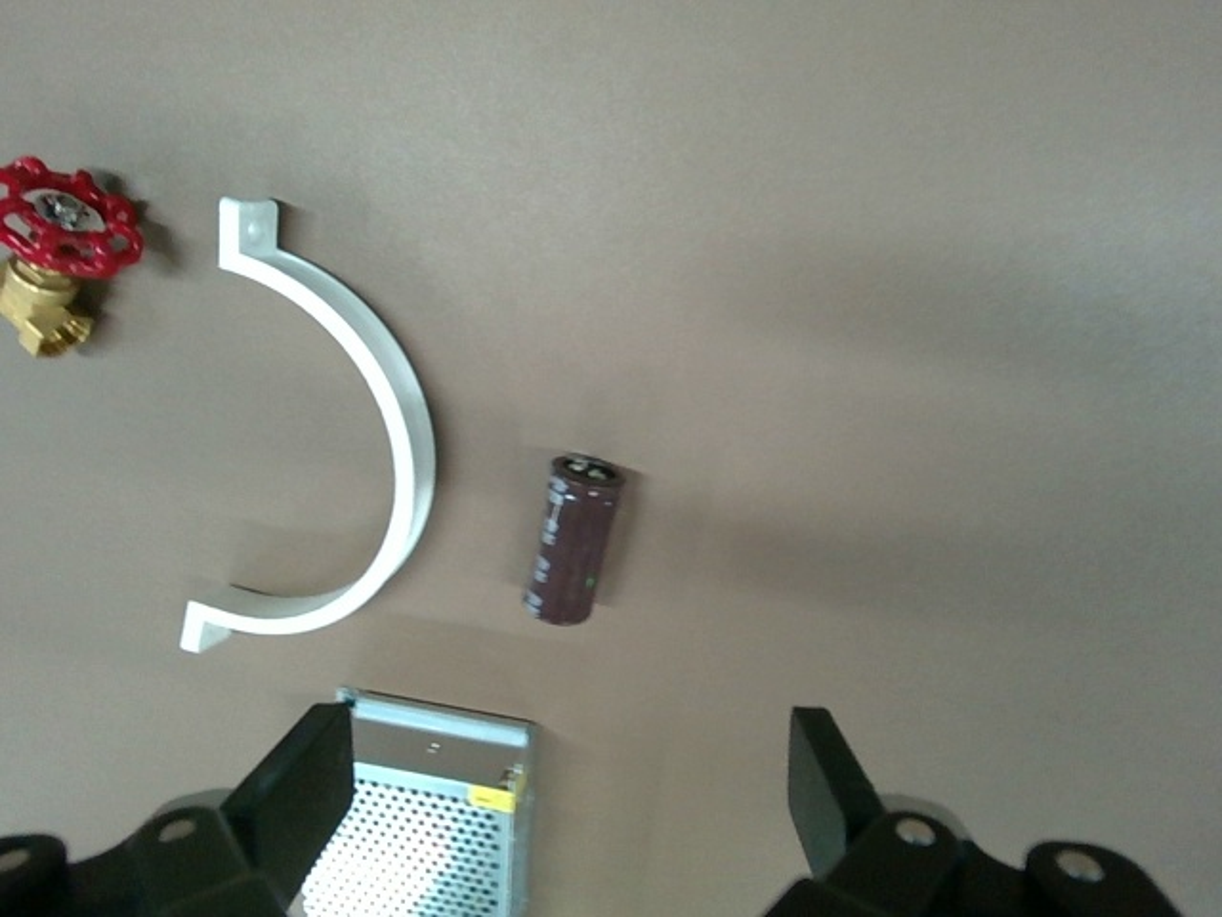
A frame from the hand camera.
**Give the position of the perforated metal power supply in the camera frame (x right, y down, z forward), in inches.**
(-3.3, 6.1, 12.6)

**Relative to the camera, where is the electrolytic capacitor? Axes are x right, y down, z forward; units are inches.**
(-0.6, 1.1, 11.0)

